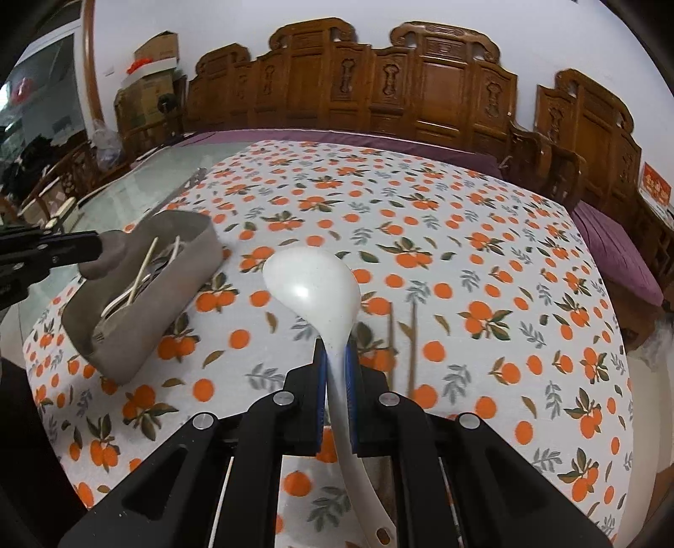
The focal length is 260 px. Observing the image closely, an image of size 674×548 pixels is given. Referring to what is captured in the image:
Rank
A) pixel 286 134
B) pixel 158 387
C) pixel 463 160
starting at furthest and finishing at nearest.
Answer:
pixel 286 134 > pixel 463 160 > pixel 158 387

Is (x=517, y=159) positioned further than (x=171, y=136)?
No

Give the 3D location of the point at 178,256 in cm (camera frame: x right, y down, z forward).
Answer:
(-15.2, -2.7, 21.8)

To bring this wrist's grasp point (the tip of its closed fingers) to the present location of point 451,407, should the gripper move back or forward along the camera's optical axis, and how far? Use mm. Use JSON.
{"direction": "forward", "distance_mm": 41}

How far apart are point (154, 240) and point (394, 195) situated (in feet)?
1.204

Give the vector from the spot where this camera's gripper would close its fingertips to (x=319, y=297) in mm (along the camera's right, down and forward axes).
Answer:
(-10, -30, 7)

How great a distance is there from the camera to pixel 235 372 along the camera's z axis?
19.5 centimetres

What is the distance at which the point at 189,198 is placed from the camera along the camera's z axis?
0.426m

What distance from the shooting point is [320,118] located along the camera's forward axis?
1142 millimetres

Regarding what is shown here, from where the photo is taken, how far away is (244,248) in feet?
1.006

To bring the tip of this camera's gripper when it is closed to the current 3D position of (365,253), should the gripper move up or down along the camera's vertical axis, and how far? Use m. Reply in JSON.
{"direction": "up", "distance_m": 0.071}

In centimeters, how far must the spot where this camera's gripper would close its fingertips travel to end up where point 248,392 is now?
10.0

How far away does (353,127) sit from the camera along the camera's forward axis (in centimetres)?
110.3

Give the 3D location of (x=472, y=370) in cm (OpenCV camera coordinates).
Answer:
(11.6, 7.3, 19.1)

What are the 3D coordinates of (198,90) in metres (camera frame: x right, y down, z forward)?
(-0.998, -1.408, 1.292)

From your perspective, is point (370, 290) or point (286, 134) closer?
point (370, 290)

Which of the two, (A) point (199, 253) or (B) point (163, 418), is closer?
(B) point (163, 418)

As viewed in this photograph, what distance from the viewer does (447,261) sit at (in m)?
0.284

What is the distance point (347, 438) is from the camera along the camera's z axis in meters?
0.104

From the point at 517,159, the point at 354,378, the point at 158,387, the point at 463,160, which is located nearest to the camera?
the point at 354,378

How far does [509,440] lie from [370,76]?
1.375 m

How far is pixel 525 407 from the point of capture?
15.9 centimetres

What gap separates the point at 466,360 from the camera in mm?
198

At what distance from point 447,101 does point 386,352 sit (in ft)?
3.897

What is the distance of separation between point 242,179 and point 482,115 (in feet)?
3.477

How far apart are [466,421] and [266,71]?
5.582 ft

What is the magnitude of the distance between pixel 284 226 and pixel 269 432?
0.981 ft
